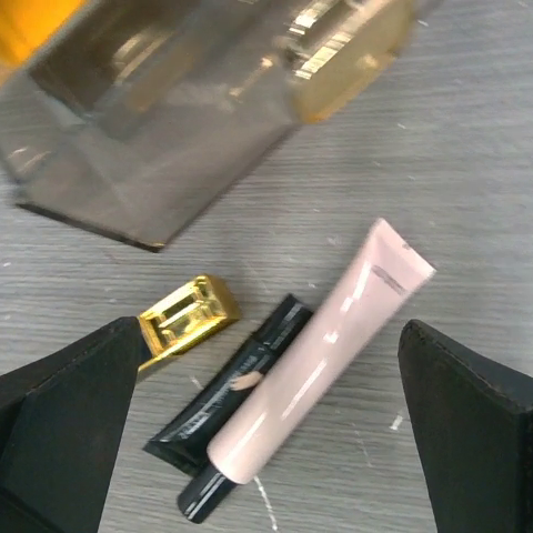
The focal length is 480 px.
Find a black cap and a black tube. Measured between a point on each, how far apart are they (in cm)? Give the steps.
Black cap: pixel (208, 488), depth ≈ 20.6 cm
Black tube: pixel (179, 443), depth ≈ 21.4 cm
Difference across the image ≈ 2.2 cm
Depth difference = 21.4 − 20.6 = 0.8 cm
Straight-line distance = √(difference across the image² + depth difference²) = √(2.2² + 0.8²) = 2.3 cm
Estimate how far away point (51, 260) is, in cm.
26.3
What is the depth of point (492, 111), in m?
0.217
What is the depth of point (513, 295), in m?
0.204
